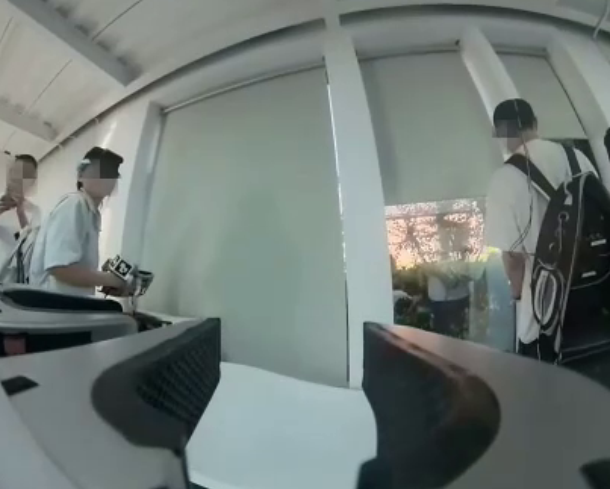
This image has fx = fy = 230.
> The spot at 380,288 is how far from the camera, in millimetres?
It's 984 millimetres away.
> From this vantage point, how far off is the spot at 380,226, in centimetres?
The depth is 99.7 centimetres.
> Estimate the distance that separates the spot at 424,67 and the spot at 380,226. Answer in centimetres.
It's about 107.7 centimetres.
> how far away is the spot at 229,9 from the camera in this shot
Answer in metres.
It's roughly 1.057 metres from the lens.
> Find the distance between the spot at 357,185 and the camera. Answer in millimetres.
Roughly 1037 millimetres from the viewpoint.
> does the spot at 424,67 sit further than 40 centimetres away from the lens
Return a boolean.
True
